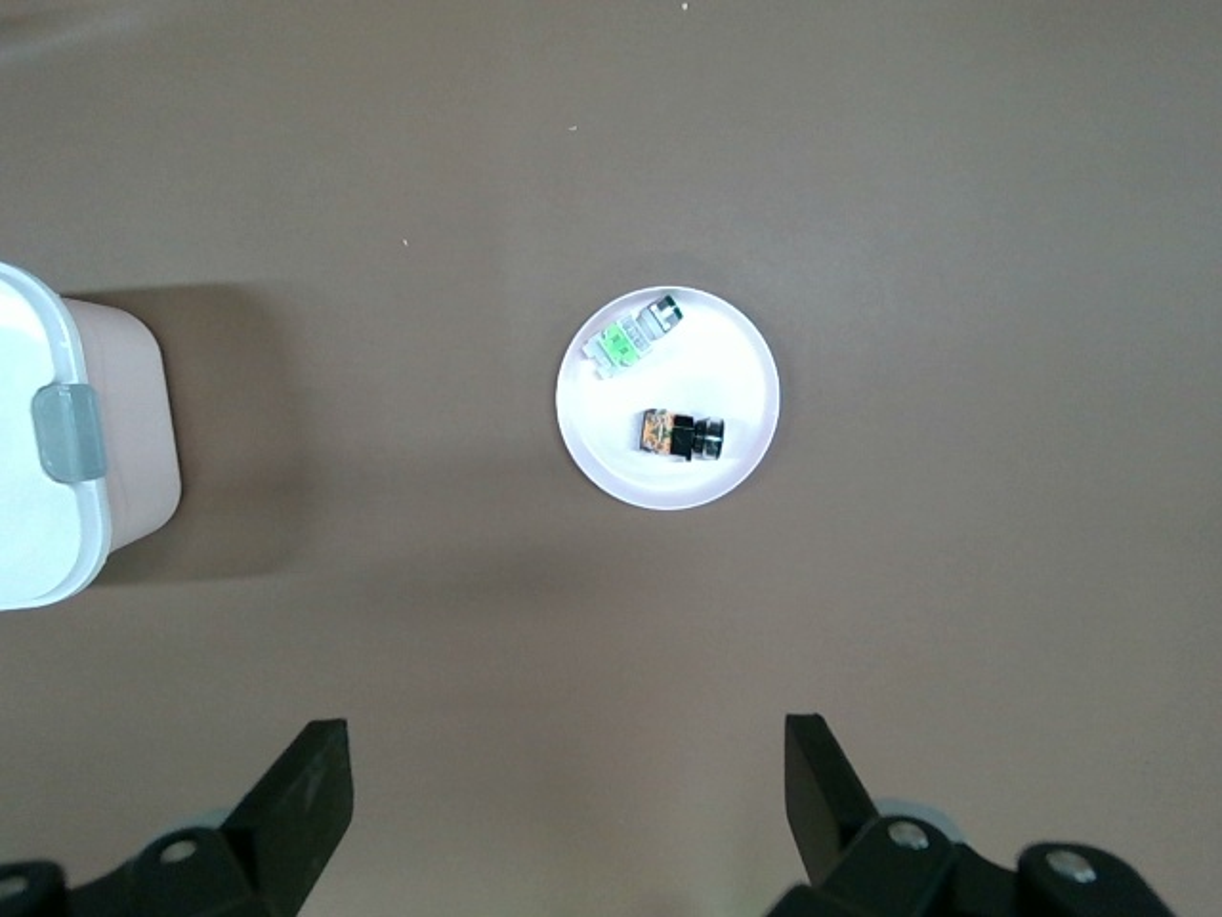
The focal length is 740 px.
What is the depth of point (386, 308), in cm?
62.3
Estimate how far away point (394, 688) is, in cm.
67.2
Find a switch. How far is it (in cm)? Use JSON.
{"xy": [678, 436], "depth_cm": 61.0}
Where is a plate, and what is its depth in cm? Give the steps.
Pixel: (724, 362)
Edge pixels: (668, 287), (668, 511)
Span in pixels = 511 − 287 = 224 px
Actual span ≈ 18.5 cm
Depth = focal length × actual span ÷ span in pixels = 740 × 18.5 ÷ 224 = 61.1 cm
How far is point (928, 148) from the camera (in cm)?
59.3
